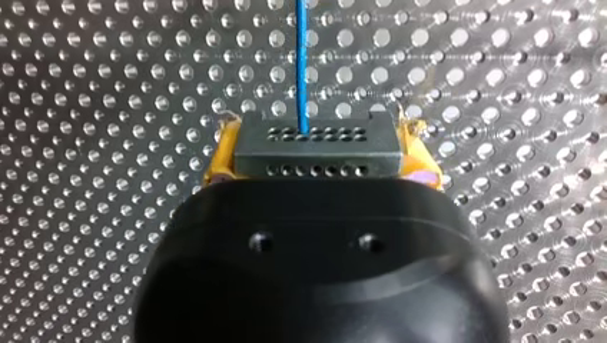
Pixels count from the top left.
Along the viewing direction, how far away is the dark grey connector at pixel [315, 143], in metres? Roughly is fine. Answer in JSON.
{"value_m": 0.11}

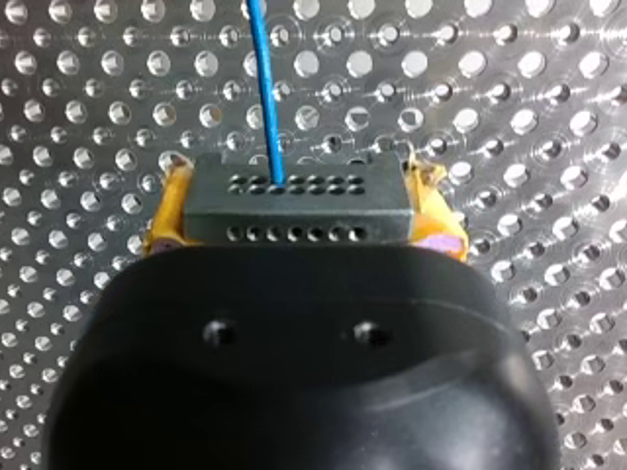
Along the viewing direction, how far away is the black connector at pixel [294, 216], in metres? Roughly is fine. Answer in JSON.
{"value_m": 0.11}

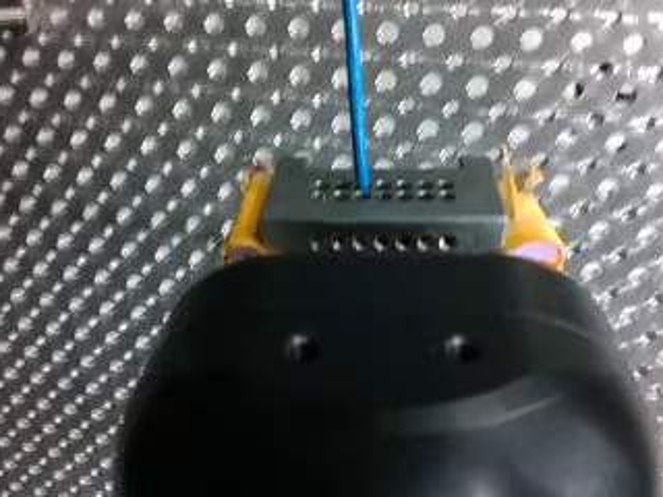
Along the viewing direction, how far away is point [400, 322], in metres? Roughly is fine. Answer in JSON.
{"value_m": 0.07}

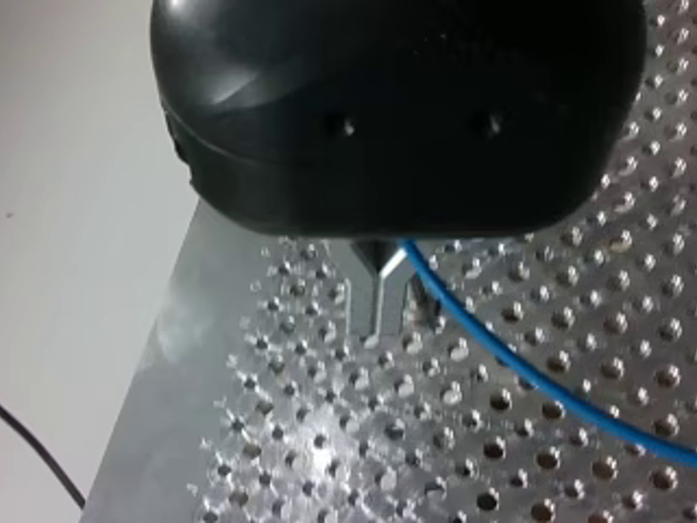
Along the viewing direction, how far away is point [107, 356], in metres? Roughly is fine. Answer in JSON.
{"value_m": 1.15}

